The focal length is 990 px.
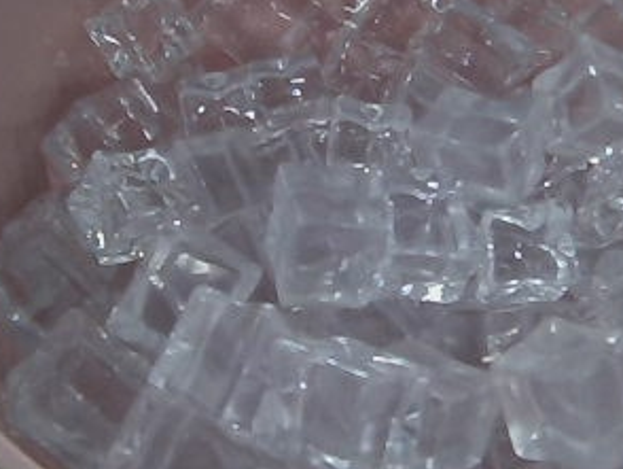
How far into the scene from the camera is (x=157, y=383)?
183 millimetres

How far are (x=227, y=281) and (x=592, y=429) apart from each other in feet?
0.258

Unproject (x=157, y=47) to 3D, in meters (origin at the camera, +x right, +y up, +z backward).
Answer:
(-0.038, 0.046, -0.243)

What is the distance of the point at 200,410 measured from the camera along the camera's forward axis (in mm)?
181

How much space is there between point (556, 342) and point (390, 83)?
0.280ft

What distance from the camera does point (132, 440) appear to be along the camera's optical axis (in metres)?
0.175

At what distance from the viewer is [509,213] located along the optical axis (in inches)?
8.70

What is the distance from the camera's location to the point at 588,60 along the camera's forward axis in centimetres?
24.0

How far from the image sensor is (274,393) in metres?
0.183

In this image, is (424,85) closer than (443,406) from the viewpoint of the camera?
No

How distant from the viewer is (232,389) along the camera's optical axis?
7.20 inches

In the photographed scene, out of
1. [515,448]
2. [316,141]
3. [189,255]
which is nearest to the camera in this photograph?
[515,448]

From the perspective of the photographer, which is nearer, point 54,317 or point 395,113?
point 54,317

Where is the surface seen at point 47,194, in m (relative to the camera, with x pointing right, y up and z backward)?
(-0.060, 0.009, -0.225)

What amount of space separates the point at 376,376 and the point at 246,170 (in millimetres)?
61

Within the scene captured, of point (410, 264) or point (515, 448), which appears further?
point (410, 264)

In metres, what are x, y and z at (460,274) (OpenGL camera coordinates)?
(0.033, -0.009, -0.214)

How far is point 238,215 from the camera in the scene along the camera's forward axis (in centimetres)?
21.8

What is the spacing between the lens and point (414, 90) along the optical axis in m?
0.246

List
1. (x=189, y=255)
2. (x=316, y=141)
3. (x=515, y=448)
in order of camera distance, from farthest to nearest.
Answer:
(x=316, y=141) > (x=189, y=255) > (x=515, y=448)

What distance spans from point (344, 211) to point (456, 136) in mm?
36

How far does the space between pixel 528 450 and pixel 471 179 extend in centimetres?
6.9

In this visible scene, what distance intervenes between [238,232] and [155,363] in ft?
0.136
